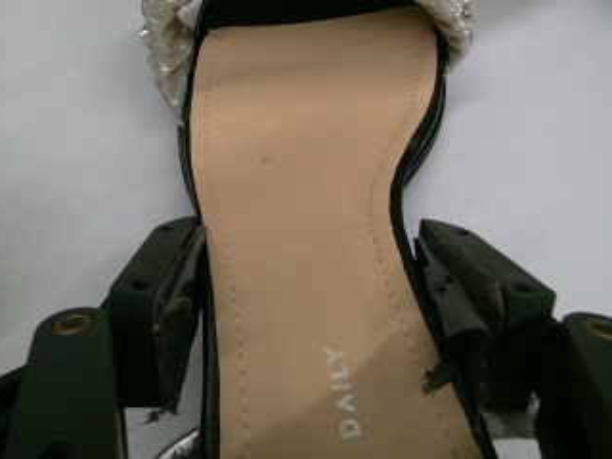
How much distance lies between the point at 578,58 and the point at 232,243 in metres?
0.15

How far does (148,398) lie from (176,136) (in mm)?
93

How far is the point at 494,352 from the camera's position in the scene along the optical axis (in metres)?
0.07

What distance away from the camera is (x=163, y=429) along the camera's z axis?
9.5 cm

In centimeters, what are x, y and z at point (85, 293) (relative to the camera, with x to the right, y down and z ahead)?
(-6.6, 1.9, 11.9)

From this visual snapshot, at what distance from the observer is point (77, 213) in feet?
0.41

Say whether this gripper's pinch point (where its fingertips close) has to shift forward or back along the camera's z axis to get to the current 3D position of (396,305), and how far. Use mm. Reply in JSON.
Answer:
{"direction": "back", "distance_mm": 28}

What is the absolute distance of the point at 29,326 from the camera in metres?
0.12

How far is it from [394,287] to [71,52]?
0.14 metres

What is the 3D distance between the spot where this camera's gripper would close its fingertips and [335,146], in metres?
0.03

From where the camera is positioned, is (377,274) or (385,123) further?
(385,123)

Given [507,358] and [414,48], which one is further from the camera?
[414,48]

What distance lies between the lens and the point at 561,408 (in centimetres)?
6.5

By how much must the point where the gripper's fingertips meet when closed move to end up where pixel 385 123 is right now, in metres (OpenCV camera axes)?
(0.020, -0.030, 0.001)

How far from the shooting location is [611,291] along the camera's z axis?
0.14 metres

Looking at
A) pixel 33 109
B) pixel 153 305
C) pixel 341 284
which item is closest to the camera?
pixel 153 305

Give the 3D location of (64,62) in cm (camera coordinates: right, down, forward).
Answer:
(-8.7, -6.1, 14.3)

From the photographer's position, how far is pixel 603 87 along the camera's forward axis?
0.524 feet

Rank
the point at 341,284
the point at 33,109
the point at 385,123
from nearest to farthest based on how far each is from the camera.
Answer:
the point at 341,284, the point at 385,123, the point at 33,109

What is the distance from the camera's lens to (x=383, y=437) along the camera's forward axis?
0.228ft

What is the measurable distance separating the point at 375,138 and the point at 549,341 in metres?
0.06

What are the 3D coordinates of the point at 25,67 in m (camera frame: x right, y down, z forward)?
(-0.100, -0.058, 0.141)

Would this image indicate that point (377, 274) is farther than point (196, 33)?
No

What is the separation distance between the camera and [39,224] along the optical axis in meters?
0.12

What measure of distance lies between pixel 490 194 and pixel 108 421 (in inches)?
5.16

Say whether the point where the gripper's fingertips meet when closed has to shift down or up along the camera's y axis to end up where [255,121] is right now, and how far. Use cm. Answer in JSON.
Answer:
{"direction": "up", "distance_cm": 3.1}

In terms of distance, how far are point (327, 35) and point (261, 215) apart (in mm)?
69
